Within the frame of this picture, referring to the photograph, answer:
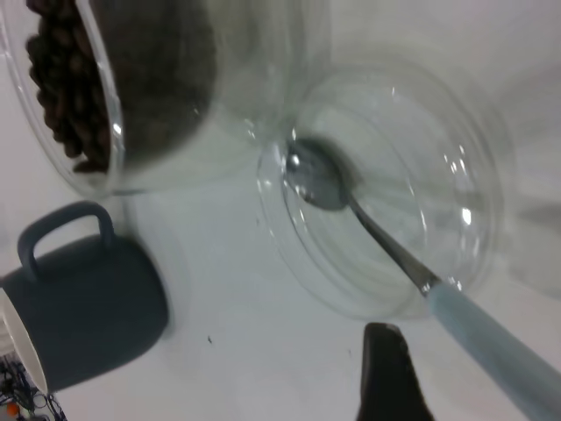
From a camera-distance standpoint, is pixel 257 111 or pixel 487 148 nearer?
pixel 487 148

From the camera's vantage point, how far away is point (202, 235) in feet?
0.98

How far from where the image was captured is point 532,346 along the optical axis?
0.526ft

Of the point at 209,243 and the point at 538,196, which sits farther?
the point at 209,243

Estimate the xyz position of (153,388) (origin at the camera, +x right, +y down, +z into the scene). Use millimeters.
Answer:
(-105, 149, 461)

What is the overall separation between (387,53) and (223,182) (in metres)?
0.12

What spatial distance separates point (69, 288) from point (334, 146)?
21.6cm

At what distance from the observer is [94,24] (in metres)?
0.14

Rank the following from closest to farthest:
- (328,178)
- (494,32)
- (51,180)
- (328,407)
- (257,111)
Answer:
(494,32), (328,178), (257,111), (328,407), (51,180)

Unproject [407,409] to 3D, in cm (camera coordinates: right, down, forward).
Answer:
(2.1, 3.2, 8.8)

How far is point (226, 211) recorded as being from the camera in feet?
0.89

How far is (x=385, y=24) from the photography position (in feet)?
0.53

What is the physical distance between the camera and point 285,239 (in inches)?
9.38

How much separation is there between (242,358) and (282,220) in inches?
4.48

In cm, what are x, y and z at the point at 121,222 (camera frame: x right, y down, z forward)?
(-11.2, 0.5, 38.7)

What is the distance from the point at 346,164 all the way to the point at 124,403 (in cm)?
45.5

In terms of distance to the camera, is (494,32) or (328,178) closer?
(494,32)

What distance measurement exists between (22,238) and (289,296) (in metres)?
0.18

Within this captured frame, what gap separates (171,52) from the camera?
156mm

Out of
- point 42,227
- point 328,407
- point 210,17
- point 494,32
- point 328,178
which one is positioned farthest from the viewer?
point 42,227

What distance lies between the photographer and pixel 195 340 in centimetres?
35.6

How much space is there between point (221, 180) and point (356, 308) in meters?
0.09

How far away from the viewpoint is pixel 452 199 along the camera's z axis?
164 mm
